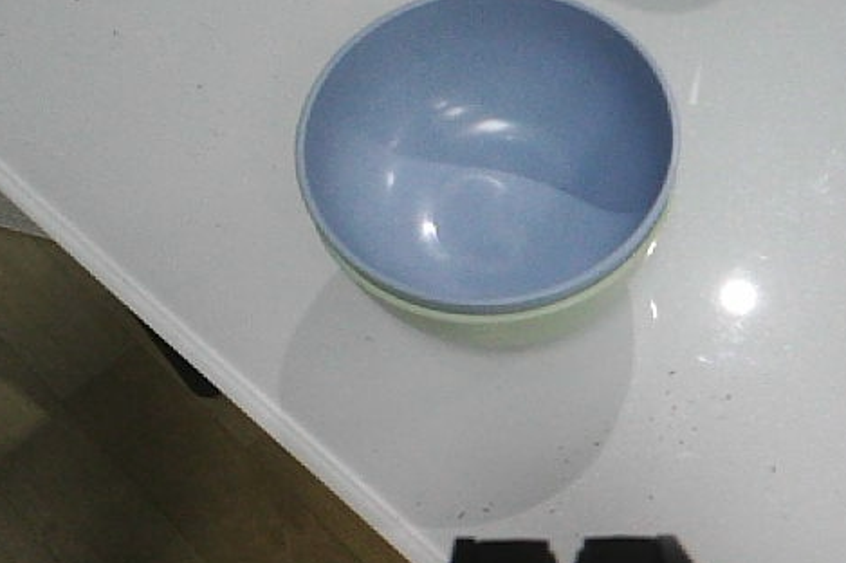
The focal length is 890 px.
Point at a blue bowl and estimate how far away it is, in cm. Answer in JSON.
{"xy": [486, 150], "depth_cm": 36.9}
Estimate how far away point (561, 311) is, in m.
0.292
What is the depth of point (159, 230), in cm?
38.7
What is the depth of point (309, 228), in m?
0.385
